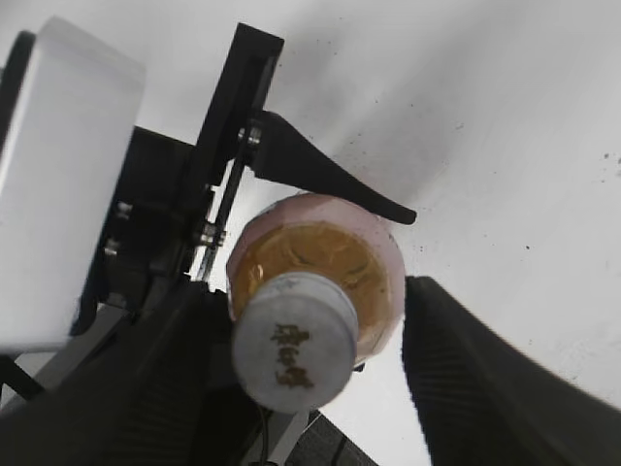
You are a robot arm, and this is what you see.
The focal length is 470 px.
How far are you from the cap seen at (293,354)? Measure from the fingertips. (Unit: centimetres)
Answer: 1.2cm
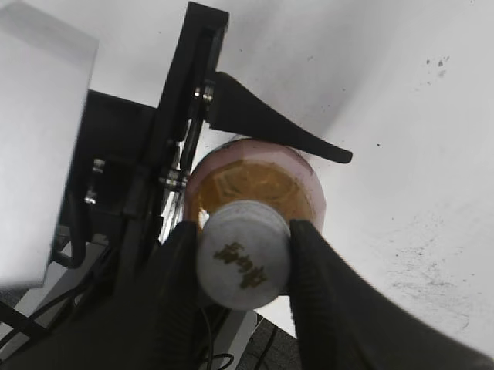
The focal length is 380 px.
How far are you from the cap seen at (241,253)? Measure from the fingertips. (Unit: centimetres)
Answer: 0.9cm
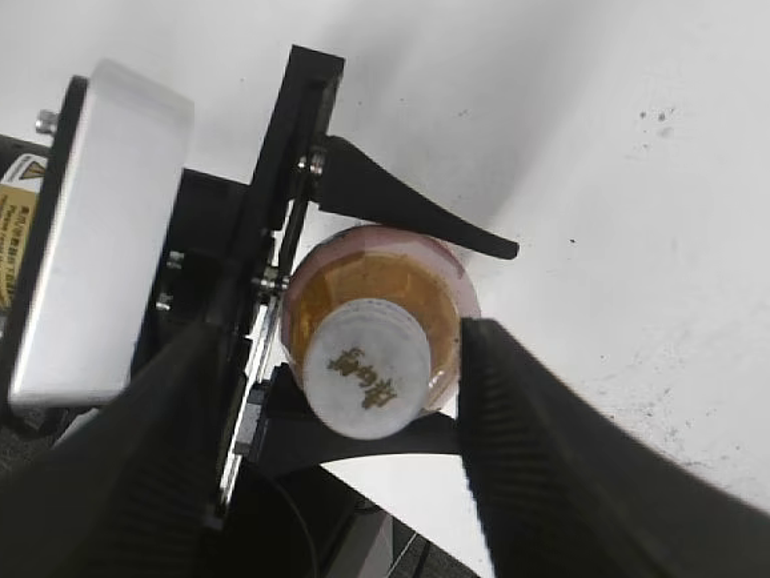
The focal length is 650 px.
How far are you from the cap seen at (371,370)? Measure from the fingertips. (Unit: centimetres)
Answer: 3.1cm
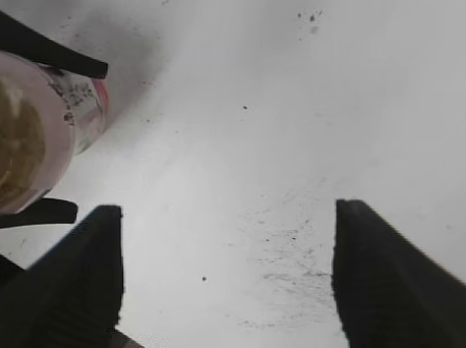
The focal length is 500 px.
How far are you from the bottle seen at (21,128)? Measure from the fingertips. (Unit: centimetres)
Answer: 11.2cm
